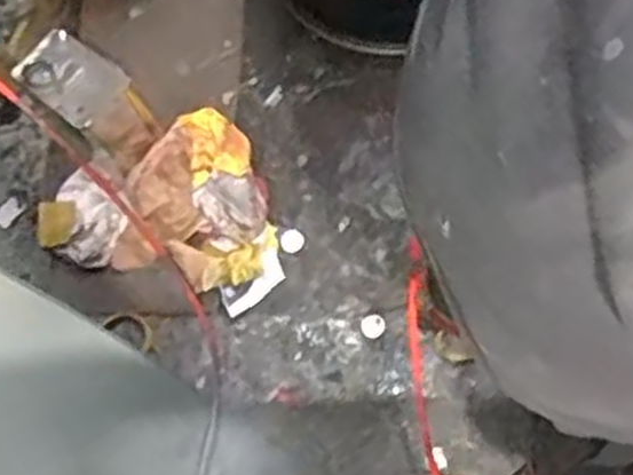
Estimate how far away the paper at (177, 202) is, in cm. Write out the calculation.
Edges: (203, 107), (203, 292)
Real span ≈ 31.0 cm
Span in the image = 292 − 107 = 185 px
Focal length ≈ 880 px
Distance from the camera = focal length × real span / span in the image = 880 × 31.0 / 185 = 147.5 cm
